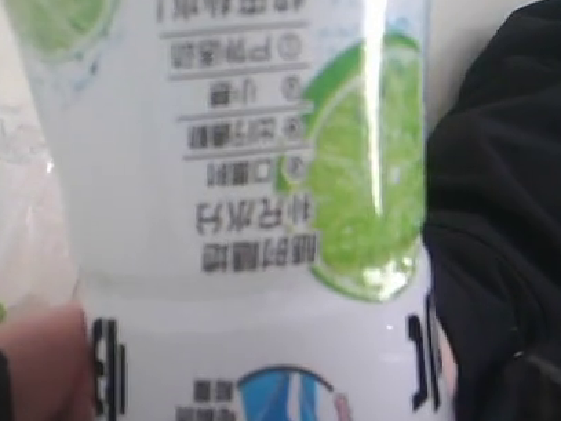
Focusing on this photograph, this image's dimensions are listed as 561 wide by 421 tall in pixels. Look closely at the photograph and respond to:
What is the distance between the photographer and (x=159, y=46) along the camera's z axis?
0.267 feet

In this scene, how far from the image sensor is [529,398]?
115mm

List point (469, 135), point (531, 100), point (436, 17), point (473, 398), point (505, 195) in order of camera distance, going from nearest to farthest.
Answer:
point (473, 398), point (505, 195), point (469, 135), point (531, 100), point (436, 17)

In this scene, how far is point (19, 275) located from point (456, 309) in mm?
139

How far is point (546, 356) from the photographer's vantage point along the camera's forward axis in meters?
0.261

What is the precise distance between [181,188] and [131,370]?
0.027m

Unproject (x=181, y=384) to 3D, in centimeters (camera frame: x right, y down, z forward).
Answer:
(-1.3, 2.3, 8.9)

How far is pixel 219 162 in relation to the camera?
0.084m

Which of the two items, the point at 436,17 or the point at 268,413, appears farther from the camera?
the point at 436,17

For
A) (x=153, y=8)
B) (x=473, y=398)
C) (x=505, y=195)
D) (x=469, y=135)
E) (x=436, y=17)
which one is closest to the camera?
(x=153, y=8)

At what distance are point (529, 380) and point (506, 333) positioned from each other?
0.132 m

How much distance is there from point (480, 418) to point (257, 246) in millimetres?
175

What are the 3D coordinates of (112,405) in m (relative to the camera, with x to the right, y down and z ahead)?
(-0.024, 0.027, 0.095)

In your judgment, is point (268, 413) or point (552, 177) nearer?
point (268, 413)

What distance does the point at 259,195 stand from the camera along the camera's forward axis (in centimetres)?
8.6

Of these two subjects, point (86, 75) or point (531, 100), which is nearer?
point (86, 75)

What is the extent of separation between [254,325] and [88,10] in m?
0.044

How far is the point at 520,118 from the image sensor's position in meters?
0.304

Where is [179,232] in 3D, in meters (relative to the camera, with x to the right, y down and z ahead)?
(-0.013, 0.003, 0.087)

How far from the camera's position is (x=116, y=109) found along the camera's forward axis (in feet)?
0.278

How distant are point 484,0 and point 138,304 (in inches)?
16.82

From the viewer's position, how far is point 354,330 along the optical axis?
91 millimetres

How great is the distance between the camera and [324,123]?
8.6cm
